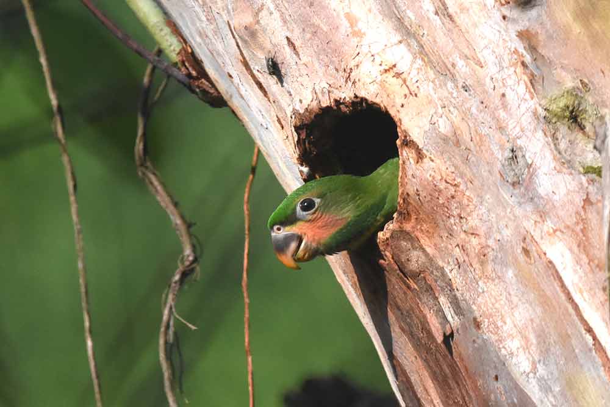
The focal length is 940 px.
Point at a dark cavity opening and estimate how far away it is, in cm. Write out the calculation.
Position in the image: (346, 140)
Endpoints: (298, 149), (396, 129)
Size in pixels = √((396 − 298)² + (149 − 129)²) = 100 px
True size ≈ 5.0 cm
Distance from the camera = focal length × true size / size in pixels = 940 × 5.0 / 100 = 47.0 cm
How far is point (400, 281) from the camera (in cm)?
40.6
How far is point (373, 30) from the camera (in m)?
0.409
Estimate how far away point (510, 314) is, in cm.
36.8
